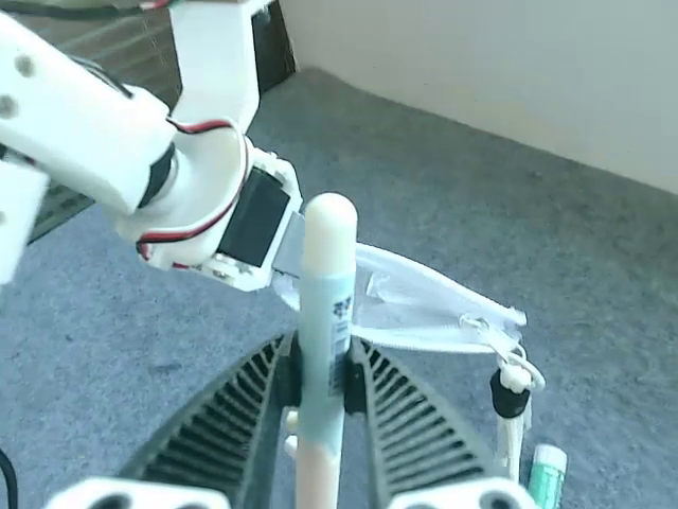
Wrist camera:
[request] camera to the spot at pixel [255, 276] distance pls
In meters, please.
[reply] 0.176 m
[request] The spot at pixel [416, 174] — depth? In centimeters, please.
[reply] 54.3 cm
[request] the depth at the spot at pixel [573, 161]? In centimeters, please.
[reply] 51.1 cm
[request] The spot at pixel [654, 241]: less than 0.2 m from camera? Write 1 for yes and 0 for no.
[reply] 0
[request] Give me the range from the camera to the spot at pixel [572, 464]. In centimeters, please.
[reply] 31.8 cm
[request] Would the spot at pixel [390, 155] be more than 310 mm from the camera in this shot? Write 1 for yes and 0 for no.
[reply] 1
